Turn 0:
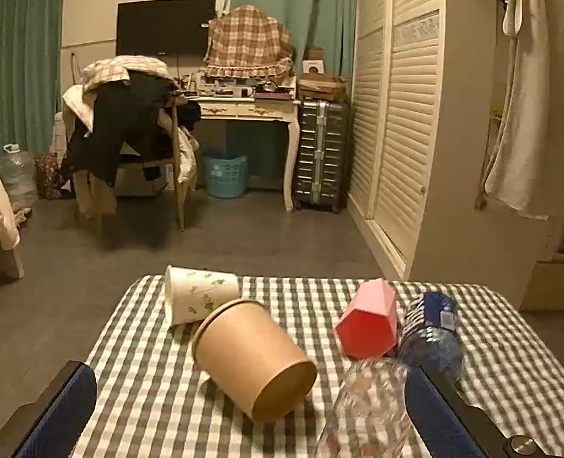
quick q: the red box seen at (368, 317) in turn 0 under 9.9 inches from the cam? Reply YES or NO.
NO
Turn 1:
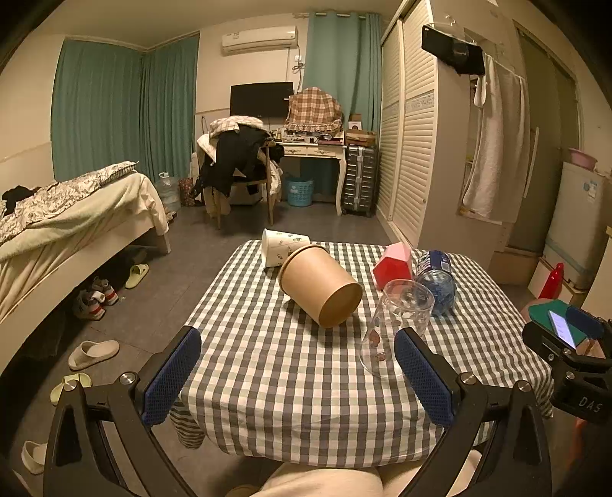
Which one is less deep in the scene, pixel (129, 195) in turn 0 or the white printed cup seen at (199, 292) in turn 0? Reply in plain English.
The nearer one is the white printed cup seen at (199, 292) in turn 0.
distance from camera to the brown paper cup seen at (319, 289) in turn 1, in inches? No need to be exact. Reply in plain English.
The camera is 11 inches from the brown paper cup seen at (319, 289) in turn 1.
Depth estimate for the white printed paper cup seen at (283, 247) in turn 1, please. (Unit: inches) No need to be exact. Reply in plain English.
It's roughly 16 inches from the lens.
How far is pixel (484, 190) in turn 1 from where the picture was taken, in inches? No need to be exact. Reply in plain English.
Looks like 37 inches.
